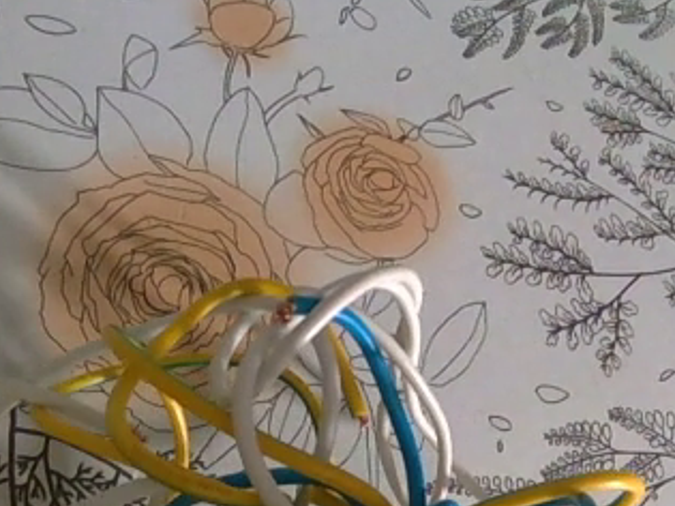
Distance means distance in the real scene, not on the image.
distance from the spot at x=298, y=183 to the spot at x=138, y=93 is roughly 1 in
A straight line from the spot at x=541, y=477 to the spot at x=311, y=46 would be 3 in long.
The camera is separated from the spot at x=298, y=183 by 6 in.
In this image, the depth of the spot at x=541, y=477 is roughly 5 in.
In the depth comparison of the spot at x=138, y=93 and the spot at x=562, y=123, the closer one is the spot at x=138, y=93.
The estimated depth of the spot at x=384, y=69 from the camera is 6 in.
